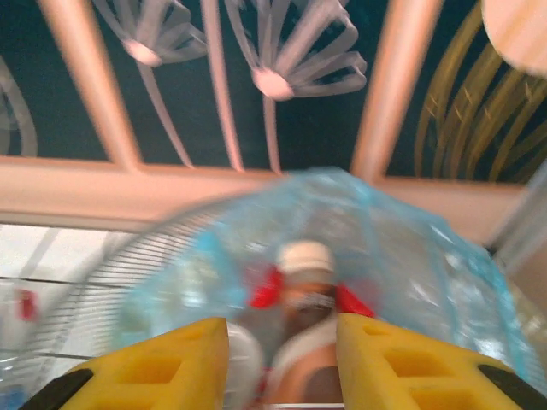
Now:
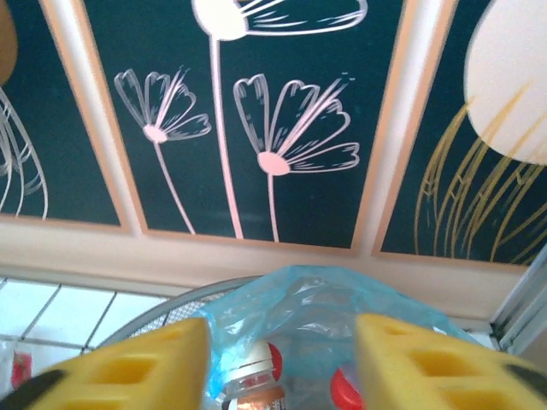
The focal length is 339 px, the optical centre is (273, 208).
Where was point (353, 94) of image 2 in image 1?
[362, 3]
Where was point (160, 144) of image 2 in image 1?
[153, 69]
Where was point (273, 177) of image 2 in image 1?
[275, 102]
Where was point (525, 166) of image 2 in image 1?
[537, 82]
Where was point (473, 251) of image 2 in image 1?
[474, 172]
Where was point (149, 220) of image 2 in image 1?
[143, 154]
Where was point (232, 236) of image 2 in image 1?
[230, 168]
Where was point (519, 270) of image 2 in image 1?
[515, 189]
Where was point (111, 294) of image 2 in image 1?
[108, 233]
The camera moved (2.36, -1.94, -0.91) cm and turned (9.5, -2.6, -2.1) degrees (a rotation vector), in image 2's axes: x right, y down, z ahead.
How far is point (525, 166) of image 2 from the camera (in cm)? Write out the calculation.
In image 1: (537, 82)
Lens distortion: small
Corrected for the turn = (537, 82) rotated by (-9.5, 2.6, 2.1) degrees = (553, 149)
Parallax in x = 553 − 525 = 28 px
Pixels from centre = 553 − 273 = 280 px
Depth = (focal length × move right − pixels from centre × move ahead) / parallax = (339 × 2.36 − 280 × (-0.91)) / 28 = (800.04 − (-254.8)) / 28 = 1054.84 / 28 = 37.7 cm
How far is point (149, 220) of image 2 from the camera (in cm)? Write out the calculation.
In image 1: (143, 154)
Lens distortion: small
Corrected for the turn = (143, 154) rotated by (-9.5, 2.6, 2.1) degrees = (163, 207)
Parallax in x = 163 − 149 = 14 px
Pixels from centre = 163 − 273 = -110 px
Depth = (focal length × move right − pixels from centre × move ahead) / parallax = (339 × 2.36 − (-110) × (-0.91)) / 14 = (800.04 − 100.1) / 14 = 699.94 / 14 = 50.0 cm
